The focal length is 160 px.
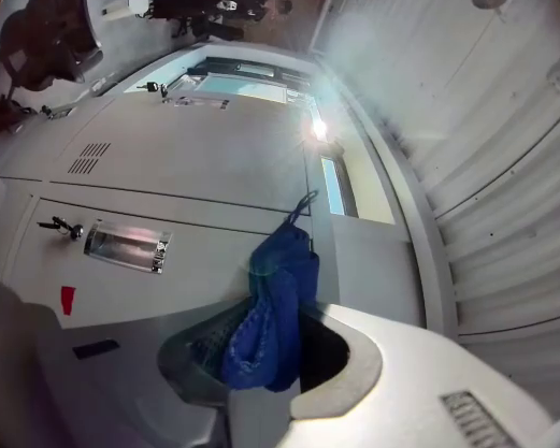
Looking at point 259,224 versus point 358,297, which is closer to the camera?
point 259,224

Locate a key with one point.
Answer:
[61,230]

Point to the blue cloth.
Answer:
[280, 285]

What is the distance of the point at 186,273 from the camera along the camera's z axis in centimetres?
13.2

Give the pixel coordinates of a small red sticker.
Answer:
(66, 299)

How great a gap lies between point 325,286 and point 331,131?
2.01 m

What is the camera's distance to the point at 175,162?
179 mm

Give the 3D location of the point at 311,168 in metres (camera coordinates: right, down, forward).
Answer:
(0.046, -0.082, 0.230)

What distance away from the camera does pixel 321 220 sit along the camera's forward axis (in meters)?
0.19

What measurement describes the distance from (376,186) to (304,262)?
1161mm

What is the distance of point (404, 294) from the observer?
673mm

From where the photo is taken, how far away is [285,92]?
2046mm

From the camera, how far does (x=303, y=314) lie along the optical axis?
0.08 metres

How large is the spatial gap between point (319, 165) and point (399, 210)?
0.98 meters

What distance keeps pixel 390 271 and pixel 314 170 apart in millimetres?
763

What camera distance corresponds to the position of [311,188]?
21.2 cm

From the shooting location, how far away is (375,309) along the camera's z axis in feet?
1.99

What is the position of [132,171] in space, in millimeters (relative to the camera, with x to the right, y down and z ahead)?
(-188, -67, 159)

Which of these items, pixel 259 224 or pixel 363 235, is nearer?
pixel 259 224
